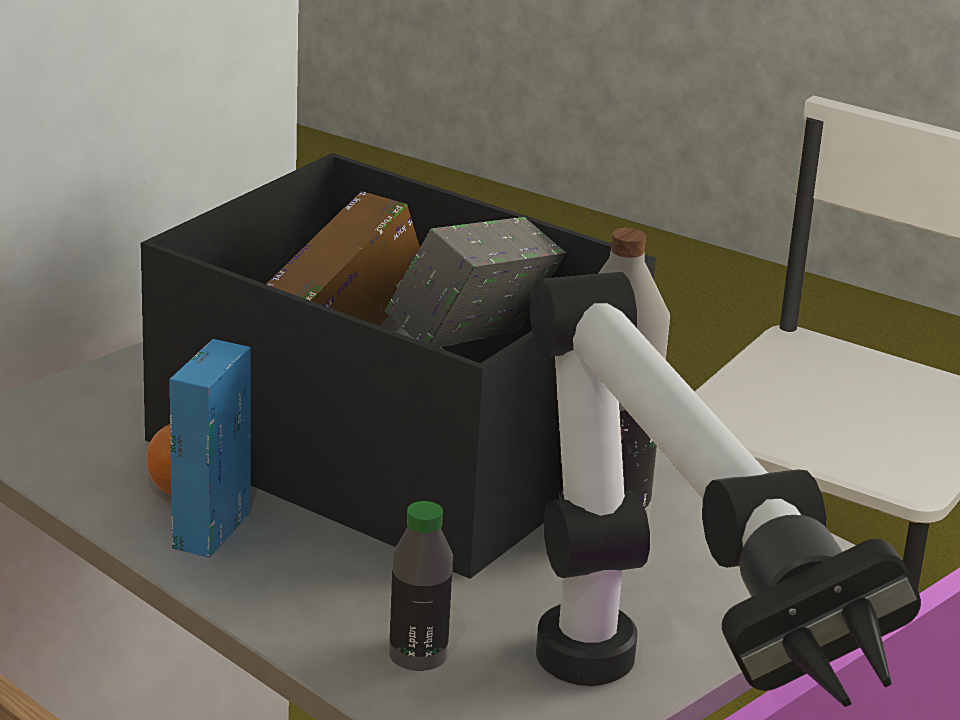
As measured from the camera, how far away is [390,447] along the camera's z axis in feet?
6.626

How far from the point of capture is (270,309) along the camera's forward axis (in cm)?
204.4

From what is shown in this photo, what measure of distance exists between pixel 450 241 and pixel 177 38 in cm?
47.6

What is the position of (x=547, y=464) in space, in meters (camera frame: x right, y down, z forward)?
(0.064, 0.099, 2.083)

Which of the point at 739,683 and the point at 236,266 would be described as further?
the point at 236,266

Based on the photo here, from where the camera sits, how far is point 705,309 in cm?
461.7

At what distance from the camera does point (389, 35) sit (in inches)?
203.42

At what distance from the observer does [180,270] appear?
2094 millimetres

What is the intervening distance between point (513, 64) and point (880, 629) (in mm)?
3629

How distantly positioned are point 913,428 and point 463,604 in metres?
1.435

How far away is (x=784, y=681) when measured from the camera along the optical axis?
1496 millimetres

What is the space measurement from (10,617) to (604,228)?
2.658 metres

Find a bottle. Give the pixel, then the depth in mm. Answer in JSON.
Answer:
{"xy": [421, 591], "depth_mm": 1853}

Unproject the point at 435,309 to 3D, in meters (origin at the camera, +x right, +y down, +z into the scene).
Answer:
(-0.042, -0.048, 2.084)

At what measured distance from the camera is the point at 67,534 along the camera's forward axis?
207.6 cm

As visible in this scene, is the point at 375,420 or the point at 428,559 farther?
the point at 375,420

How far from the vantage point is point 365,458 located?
204.3 cm
